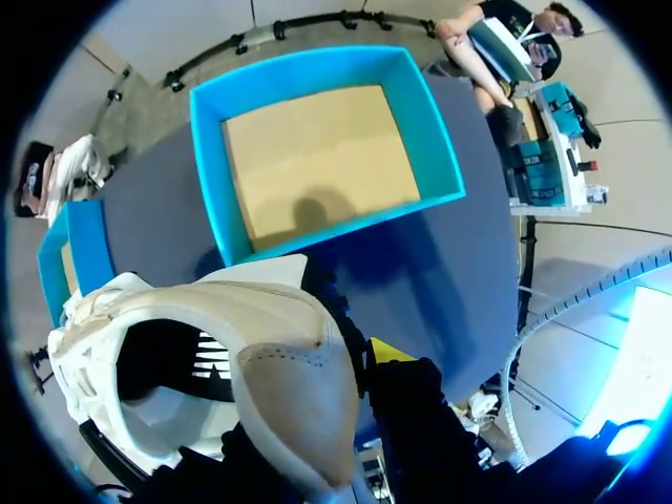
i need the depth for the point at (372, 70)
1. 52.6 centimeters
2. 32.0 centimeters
2. 32.0 centimeters
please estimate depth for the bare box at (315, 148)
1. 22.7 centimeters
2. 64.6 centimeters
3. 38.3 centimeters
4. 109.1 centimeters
3. 38.3 centimeters
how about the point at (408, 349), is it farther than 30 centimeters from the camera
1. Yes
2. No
1. Yes
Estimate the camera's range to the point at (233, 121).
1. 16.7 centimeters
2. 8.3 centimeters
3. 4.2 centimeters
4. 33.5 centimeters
4. 33.5 centimeters
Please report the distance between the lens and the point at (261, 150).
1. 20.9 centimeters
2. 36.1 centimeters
2. 36.1 centimeters
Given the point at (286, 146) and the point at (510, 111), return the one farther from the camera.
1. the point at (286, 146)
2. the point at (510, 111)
2. the point at (510, 111)
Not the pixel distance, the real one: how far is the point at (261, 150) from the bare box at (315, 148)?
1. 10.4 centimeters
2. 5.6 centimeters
1. 10.4 centimeters
